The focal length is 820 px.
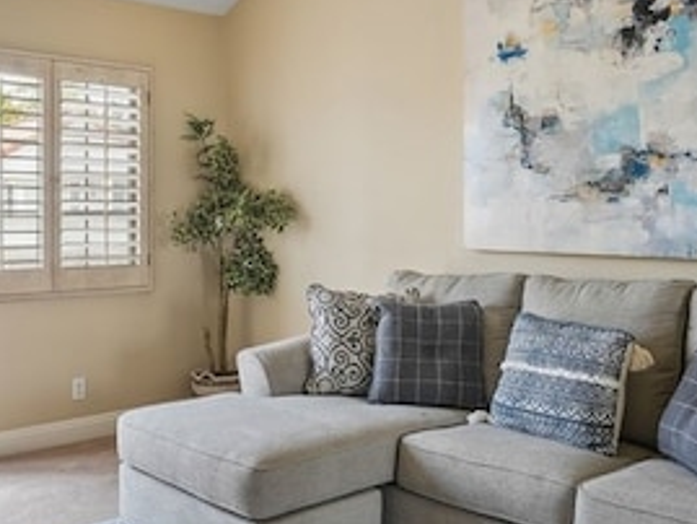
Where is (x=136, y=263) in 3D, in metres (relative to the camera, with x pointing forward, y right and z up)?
(4.44, -1.19, -0.01)

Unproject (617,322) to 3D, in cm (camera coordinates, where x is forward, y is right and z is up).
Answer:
(295, 88, -20)

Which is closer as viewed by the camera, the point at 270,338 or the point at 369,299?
the point at 369,299

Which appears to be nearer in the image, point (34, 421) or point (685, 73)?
point (685, 73)

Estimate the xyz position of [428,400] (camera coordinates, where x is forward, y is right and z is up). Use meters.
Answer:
(3.07, 0.27, -0.50)

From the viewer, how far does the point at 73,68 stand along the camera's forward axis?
4.09m

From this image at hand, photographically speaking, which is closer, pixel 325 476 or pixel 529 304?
pixel 325 476

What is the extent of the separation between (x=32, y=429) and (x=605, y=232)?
284 cm

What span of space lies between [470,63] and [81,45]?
201cm

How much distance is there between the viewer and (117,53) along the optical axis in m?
4.31

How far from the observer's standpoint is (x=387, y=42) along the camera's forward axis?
3989mm

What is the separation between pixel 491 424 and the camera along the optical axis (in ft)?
9.54

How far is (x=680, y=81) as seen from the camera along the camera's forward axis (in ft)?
10.0

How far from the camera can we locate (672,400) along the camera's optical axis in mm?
2613

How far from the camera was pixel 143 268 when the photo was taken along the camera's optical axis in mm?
4477

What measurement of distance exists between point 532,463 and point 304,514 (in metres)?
0.68

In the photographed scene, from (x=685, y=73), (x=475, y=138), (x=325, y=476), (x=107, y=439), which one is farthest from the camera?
(x=107, y=439)

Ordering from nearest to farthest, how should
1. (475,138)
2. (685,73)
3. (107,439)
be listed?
(685,73)
(475,138)
(107,439)

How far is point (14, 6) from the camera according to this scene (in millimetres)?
3878

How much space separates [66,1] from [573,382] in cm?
309

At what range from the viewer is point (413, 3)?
152 inches

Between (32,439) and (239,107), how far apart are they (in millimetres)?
2198

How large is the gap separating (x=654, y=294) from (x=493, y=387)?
2.10ft
